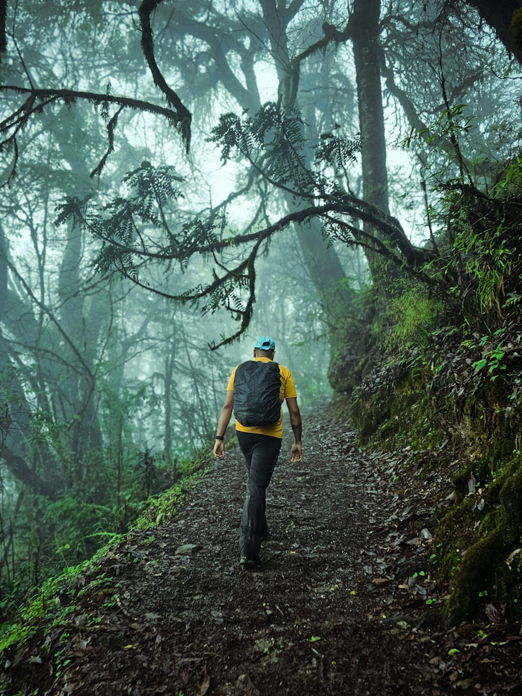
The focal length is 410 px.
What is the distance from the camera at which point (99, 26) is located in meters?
13.1

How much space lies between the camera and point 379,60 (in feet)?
37.0

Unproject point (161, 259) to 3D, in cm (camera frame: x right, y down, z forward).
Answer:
(-202, -179, 832)

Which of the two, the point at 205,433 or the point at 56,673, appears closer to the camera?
the point at 56,673

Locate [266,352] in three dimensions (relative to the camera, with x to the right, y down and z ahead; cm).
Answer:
(6, 6, 449)

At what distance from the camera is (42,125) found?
17043 mm

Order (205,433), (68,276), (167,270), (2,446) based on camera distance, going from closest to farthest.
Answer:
1. (2,446)
2. (167,270)
3. (205,433)
4. (68,276)

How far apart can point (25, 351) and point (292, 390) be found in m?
20.1

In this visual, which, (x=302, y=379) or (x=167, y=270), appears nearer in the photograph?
(x=167, y=270)

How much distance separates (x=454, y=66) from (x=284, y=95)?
505 cm

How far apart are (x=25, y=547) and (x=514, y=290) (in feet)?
43.0

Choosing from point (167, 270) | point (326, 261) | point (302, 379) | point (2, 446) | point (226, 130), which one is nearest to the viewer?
point (2, 446)

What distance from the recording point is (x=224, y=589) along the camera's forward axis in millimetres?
3573

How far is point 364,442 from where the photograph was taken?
7.72 meters

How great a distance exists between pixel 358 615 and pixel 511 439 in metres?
1.92

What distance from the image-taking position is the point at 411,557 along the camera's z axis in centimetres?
362

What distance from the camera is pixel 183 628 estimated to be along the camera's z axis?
3.05 metres

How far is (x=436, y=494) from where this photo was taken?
4.25 meters

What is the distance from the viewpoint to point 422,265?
7.28m

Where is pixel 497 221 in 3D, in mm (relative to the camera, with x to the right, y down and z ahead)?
(2827, -1509, 5003)

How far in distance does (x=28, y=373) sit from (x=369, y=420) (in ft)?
35.6

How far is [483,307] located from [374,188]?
249 inches

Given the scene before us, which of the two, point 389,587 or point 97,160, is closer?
point 389,587
